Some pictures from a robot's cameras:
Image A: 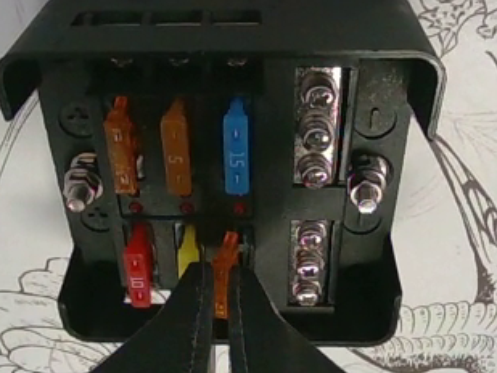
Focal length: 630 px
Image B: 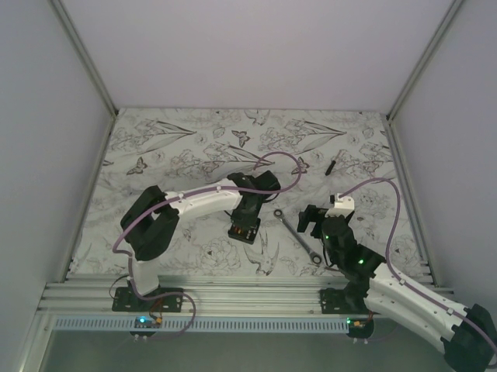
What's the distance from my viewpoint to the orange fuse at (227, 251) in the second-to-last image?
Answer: 15.1 centimetres.
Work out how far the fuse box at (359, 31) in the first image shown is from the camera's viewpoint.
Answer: 12.5 centimetres.
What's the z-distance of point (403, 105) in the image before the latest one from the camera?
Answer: 14.3 centimetres.
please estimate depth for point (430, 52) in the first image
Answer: 11.8 centimetres.
